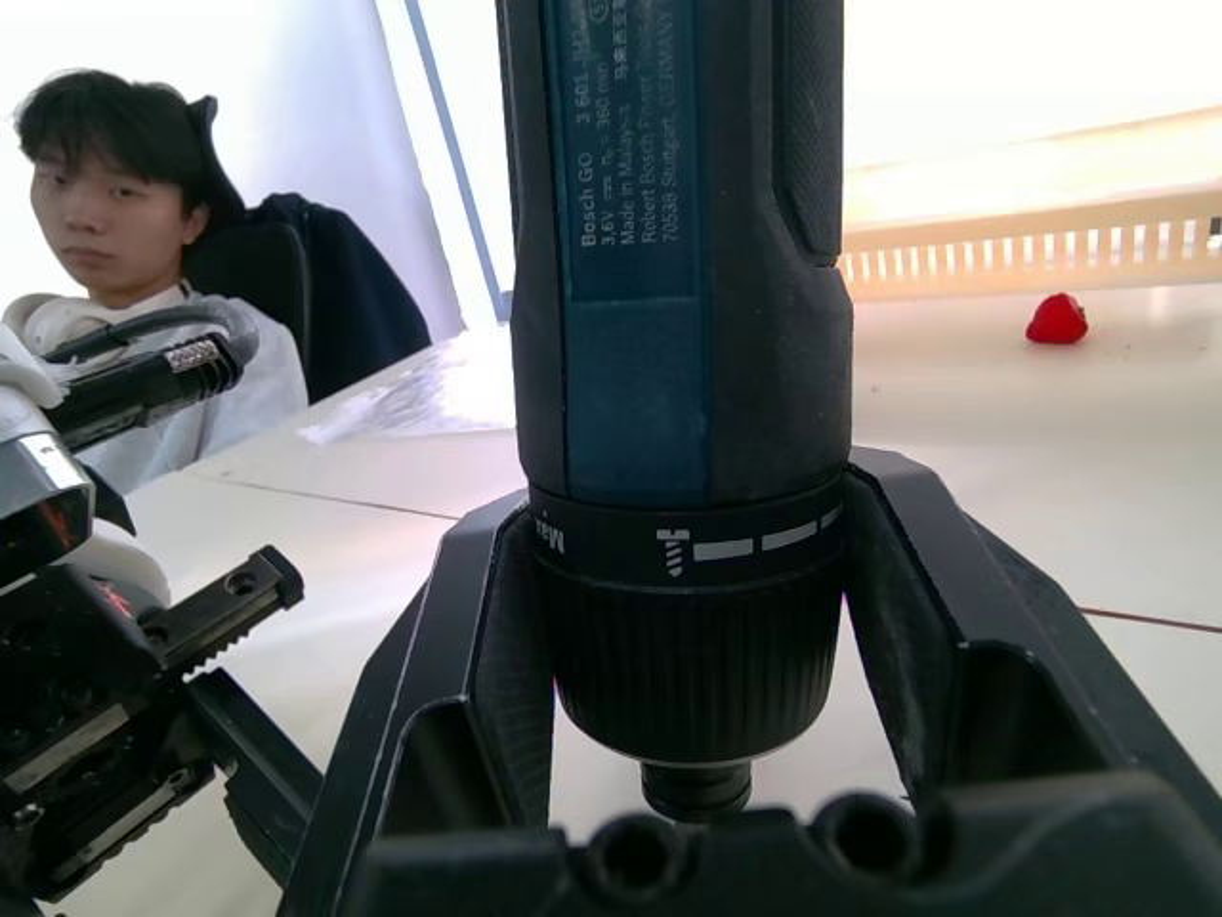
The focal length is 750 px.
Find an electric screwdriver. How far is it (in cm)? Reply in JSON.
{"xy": [684, 310], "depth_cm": 6.9}
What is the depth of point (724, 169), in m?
0.066
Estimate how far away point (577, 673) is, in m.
0.086
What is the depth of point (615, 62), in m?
0.065
